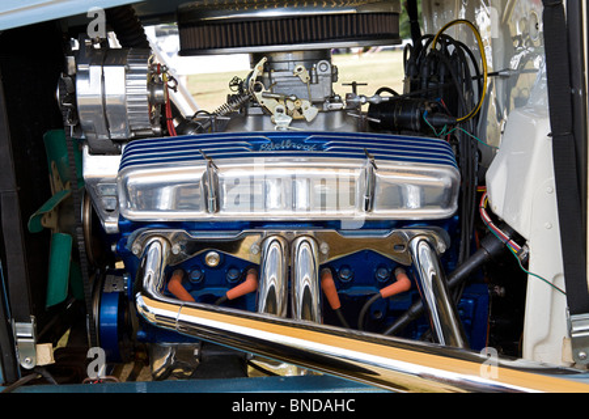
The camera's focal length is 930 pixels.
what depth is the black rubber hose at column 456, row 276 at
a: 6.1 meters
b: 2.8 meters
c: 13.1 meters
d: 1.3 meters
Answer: d
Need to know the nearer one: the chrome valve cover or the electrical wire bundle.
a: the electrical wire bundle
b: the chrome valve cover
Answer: b
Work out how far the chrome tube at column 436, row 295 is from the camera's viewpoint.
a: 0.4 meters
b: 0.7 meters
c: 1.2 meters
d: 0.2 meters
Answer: c
